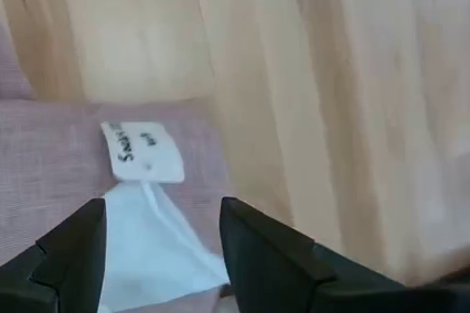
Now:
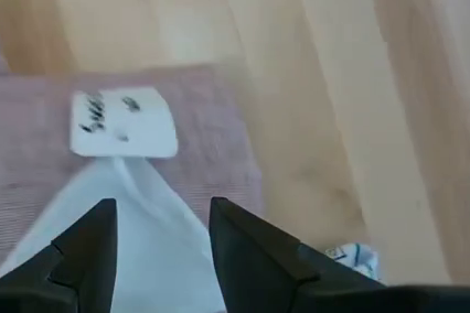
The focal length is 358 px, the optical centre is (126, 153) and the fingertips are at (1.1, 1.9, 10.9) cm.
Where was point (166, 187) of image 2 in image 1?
[170, 204]
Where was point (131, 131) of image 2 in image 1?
[152, 161]
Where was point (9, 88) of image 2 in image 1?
[47, 116]
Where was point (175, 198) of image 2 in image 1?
[177, 213]
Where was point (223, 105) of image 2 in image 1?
[208, 140]
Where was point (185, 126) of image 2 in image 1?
[184, 157]
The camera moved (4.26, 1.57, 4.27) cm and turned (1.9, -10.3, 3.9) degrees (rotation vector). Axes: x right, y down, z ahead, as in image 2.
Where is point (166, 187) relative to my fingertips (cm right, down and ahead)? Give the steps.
In image 1: (170, 204)
Lens distortion: small
Corrected for the turn = (170, 204) rotated by (-1.9, 10.3, -3.9) degrees = (242, 213)
Parallax in x = 242 − 166 = 76 px
Pixels from centre = 242 − 126 = 116 px
Depth = (focal length × move right − pixels from centre × move ahead) / parallax = (358 × 4.26 − 116 × 4.27) / 76 = (1525.08 − 495.32) / 76 = 1029.76 / 76 = 13.5 cm
Right of the camera = (x − centre x) × depth / focal length = (166 − 126) × 13.5 / 358 = 1.5 cm
Down from the camera = (y − centre y) × depth / focal length = (187 − 153) × 13.5 / 358 = 1.3 cm
Offset = (right, down, depth) − fingertips = (1.5, 1.3, 13.5) − (1.1, 1.9, 10.9) = (0.4, -0.6, 2.6) cm
Between the fingers? no
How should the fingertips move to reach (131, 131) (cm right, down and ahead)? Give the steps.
In image 1: (152, 161)
Lens distortion: small
Corrected for the turn = (152, 161) rotated by (-1.9, 10.3, -3.9) degrees = (219, 169)
Parallax in x = 219 − 131 = 88 px
Pixels from centre = 219 − 126 = 93 px
Depth = (focal length × move right − pixels from centre × move ahead) / parallax = (358 × 4.26 − 93 × 4.27) / 88 = (1525.08 − 397.11) / 88 = 1127.97 / 88 = 12.8 cm
Right of the camera = (x − centre x) × depth / focal length = (131 − 126) × 12.8 / 358 = 0.2 cm
Down from the camera = (y − centre y) × depth / focal length = (131 − 153) × 12.8 / 358 = -0.8 cm
Offset = (right, down, depth) − fingertips = (0.2, -0.8, 12.8) − (1.1, 1.9, 10.9) = (-0.9, -2.7, 1.9) cm
Between the fingers? no
